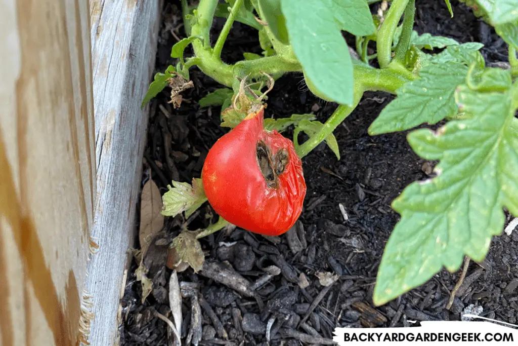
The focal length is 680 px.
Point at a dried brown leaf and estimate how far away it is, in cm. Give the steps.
Position in the image: (149, 215)
Edge pixels: (143, 258), (153, 181)
Span in the image = √((153 - 143)² + (258 - 181)²) = 78 px
Real span ≈ 5.6 cm
Distance = focal length · real span / span in the image = 680 · 5.6 / 78 = 48.8 cm
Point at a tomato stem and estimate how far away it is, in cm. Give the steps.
Position in the image: (344, 110)
Edge pixels: (297, 153), (390, 71)
Span in the image = √((390 - 297)² + (153 - 71)²) = 124 px
Real span ≈ 7.8 cm
Distance = focal length · real span / span in the image = 680 · 7.8 / 124 = 42.8 cm
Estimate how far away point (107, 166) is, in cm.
41.5
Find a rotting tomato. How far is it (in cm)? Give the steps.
Position in the image: (255, 178)
Edge pixels: (235, 126), (276, 234)
Span in the image = √((276 - 235)² + (234 - 126)²) = 116 px
Real span ≈ 7.0 cm
Distance = focal length · real span / span in the image = 680 · 7.0 / 116 = 41.0 cm
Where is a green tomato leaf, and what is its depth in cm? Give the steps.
Position in the image: (423, 100)
Edge pixels: (370, 133), (467, 68)
Span in the image = √((467 - 370)² + (133 - 68)²) = 117 px
Real span ≈ 6.3 cm
Distance = focal length · real span / span in the image = 680 · 6.3 / 117 = 36.6 cm
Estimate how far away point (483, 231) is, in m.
0.308
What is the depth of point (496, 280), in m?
0.491
